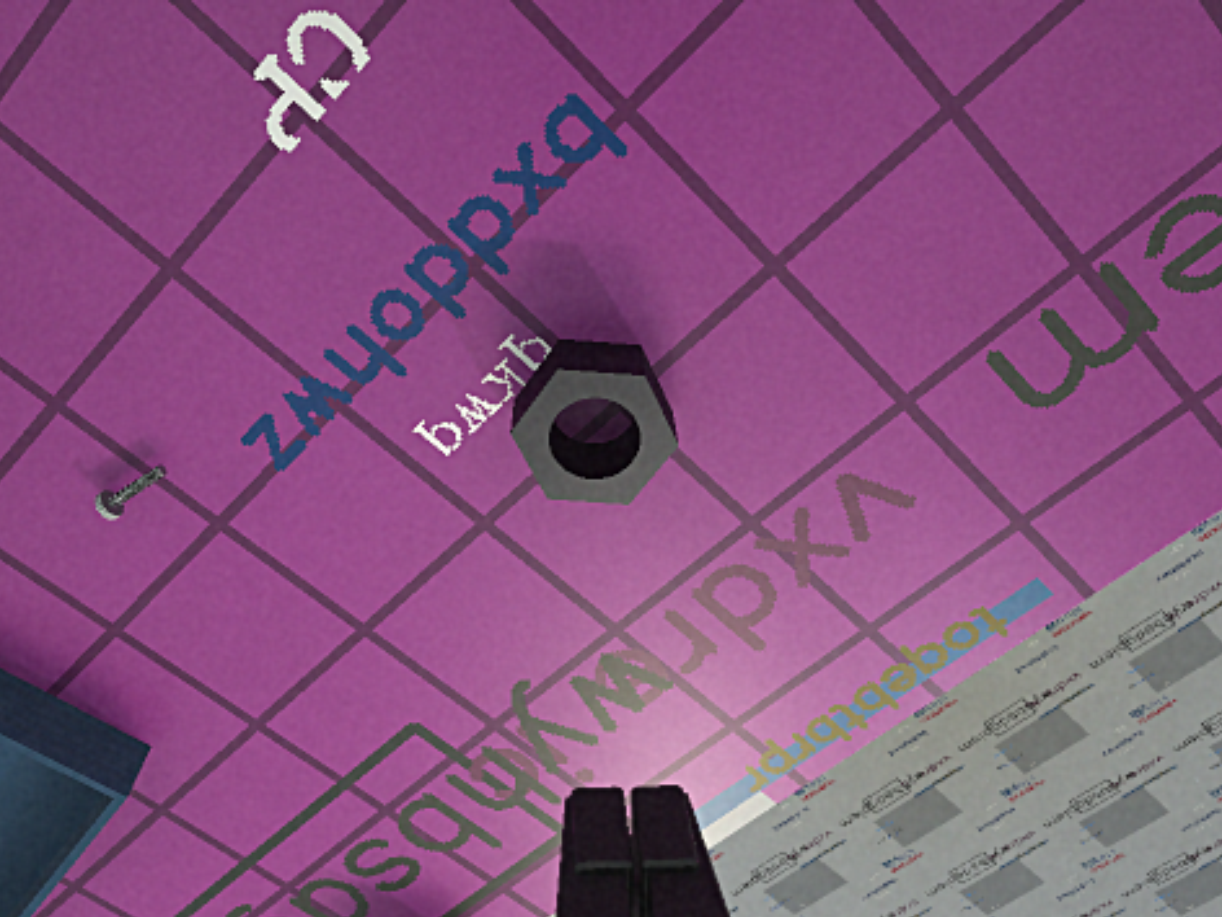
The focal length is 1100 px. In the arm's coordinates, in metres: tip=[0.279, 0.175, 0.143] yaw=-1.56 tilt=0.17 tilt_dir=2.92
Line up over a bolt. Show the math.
Bolt: pixel (115, 501)
Where the gripper would land: (603, 399)
Error right in the picture ~ -0.117 m
Error up in the picture ~ -0.024 m
Picture right, in the arm's axes = (cos(yaw), sin(yaw)) = (cos(-1.56), sin(-1.56)) = (0.011, -1.000)
Picture up, in the arm's axes = (-sin(yaw), cos(yaw)) = (1.000, 0.011)
Move = error right * picture right + error up * picture up = -0.117 * (0.011, -1.000) + (-0.024) * (1.000, 0.011) = (-0.025, 0.117) m
New position = tip + move = (0.279, 0.175) + (-0.025, 0.117) = (0.254, 0.292) m
Distance to move = sqrt((-0.025)**2 + 0.117**2) = 0.120 m
Lined up before moving (within 0.02 m)? 0.120 >= 0.02, so no
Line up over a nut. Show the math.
Nut: pixel (607, 459)
Where the gripper would land: (603, 399)
Error right in the picture ~ 0.000 m
Error up in the picture ~ -0.011 m
Picture right, in the arm's axes = (cos(yaw), sin(yaw)) = (cos(-1.56), sin(-1.56)) = (0.011, -1.000)
Picture up, in the arm's axes = (-sin(yaw), cos(yaw)) = (1.000, 0.011)
Move = error right * picture right + error up * picture up = 0.000 * (0.011, -1.000) + (-0.011) * (1.000, 0.011) = (-0.011, 0.000) m
New position = tip + move = (0.279, 0.175) + (-0.011, 0.000) = (0.268, 0.175) m
Distance to move = sqrt((-0.011)**2 + 0.000**2) = 0.011 m
Lined up before moving (within 0.02 m)? 0.011 < 0.02, so yes
